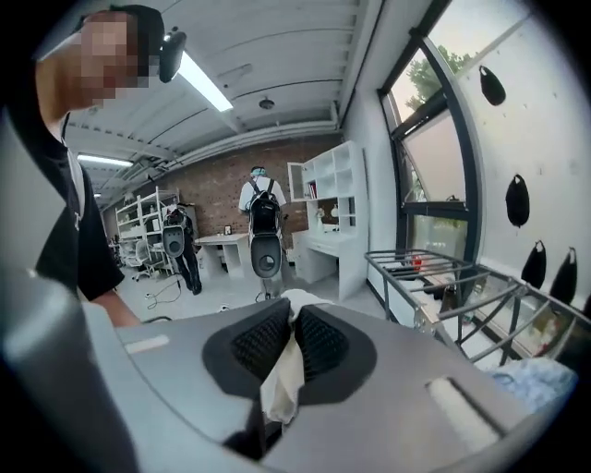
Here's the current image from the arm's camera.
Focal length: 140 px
Depth reading at pixel (348, 112), in feet? Just the number. Answer: 5.8
Depth reading at pixel (256, 152), in feet? Just the number. Answer: 8.4
Depth reading at pixel (174, 308), in feet? Just the number. Answer: 4.9
Depth reading at pixel (333, 219), in feet? Just the number. Answer: 7.5
